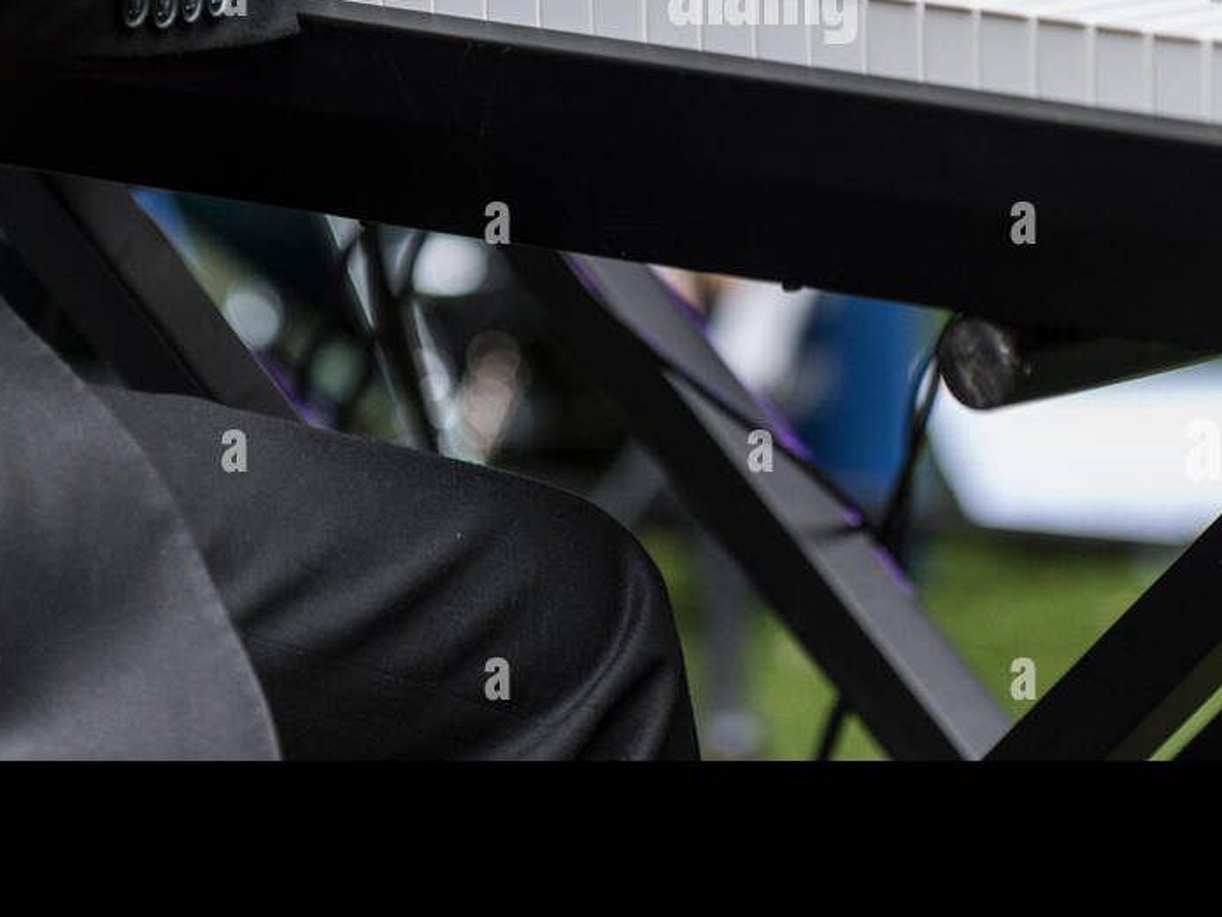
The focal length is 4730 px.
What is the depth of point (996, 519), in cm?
279.8
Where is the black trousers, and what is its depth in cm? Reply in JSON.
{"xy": [421, 595], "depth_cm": 159.1}
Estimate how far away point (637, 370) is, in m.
1.914
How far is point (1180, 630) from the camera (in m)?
1.621
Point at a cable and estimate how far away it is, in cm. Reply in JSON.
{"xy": [893, 519], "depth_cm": 201.6}
